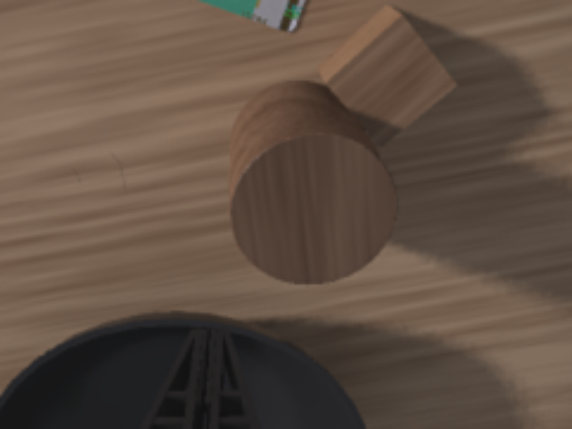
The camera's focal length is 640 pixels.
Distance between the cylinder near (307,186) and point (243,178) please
1.9cm
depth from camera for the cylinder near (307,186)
19.2cm
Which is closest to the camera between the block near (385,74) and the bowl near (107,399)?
the block
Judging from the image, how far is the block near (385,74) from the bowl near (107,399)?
19.4cm
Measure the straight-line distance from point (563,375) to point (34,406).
24.7cm
